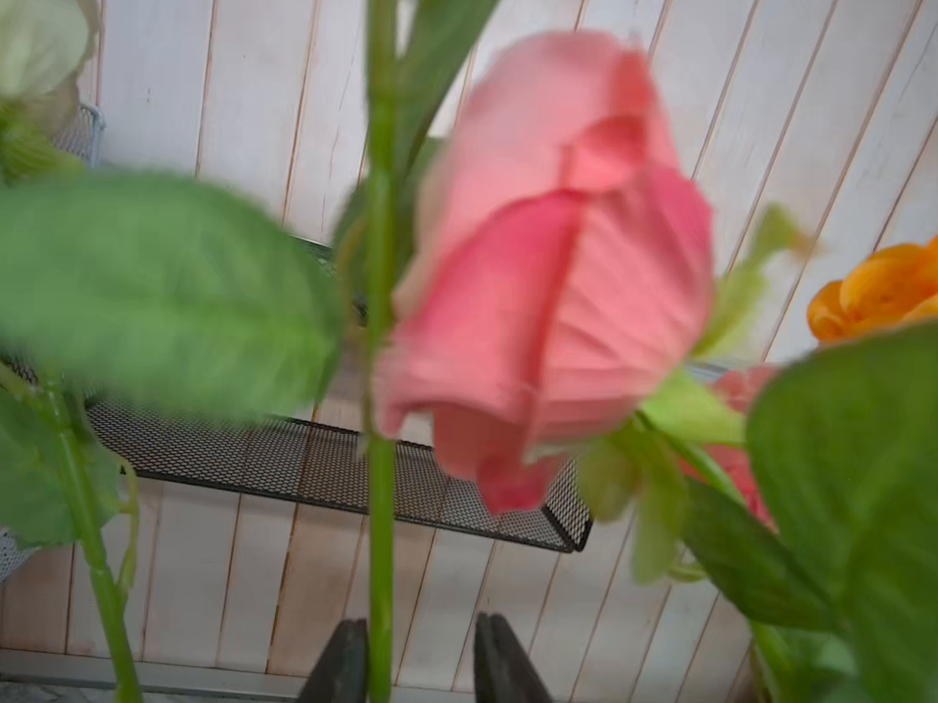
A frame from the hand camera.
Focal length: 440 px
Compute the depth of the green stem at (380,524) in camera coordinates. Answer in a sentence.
From the look of it, the green stem at (380,524) is 3.2 in from the camera.
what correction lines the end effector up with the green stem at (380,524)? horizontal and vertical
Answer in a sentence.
Aiming the tool tip at the green stem at (380,524) without moving forward requires 0.3 in left and 1.2 in up.
